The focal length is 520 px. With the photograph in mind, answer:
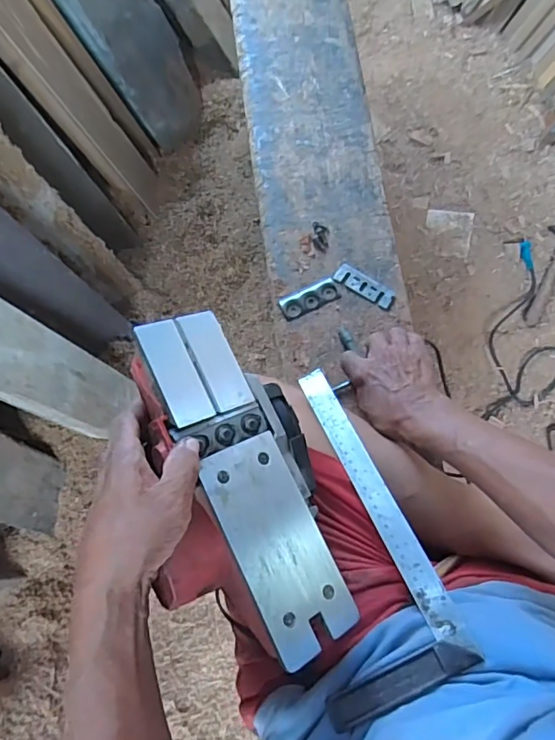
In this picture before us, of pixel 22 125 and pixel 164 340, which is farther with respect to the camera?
pixel 22 125

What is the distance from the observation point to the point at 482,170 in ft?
4.548

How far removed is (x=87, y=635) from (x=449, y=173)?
4.597ft

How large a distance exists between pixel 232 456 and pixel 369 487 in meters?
0.153

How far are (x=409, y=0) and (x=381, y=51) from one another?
7.11 inches

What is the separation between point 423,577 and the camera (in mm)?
445

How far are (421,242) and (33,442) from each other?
1043mm

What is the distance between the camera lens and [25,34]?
0.915 meters

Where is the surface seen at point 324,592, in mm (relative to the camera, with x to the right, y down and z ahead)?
(36, 172, 401)

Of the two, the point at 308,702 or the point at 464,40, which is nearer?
the point at 308,702

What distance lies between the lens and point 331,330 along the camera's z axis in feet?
2.199

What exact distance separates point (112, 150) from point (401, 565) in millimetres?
1075

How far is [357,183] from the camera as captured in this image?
72.5 centimetres

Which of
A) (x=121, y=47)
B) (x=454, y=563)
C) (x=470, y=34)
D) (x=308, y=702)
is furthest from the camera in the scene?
(x=470, y=34)

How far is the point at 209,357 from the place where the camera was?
0.442 metres

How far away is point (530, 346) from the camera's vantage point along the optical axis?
1264mm

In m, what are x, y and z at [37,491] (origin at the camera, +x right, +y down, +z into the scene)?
(-0.406, 0.206, 0.875)

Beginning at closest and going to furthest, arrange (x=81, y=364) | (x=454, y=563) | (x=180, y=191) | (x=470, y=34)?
(x=454, y=563) → (x=81, y=364) → (x=180, y=191) → (x=470, y=34)

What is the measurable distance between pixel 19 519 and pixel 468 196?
50.56 inches

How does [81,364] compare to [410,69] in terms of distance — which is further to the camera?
[410,69]

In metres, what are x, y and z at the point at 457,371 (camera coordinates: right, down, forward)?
(0.445, 0.004, 1.279)

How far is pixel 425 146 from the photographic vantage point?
55.67 inches

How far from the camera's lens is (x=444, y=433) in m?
0.490
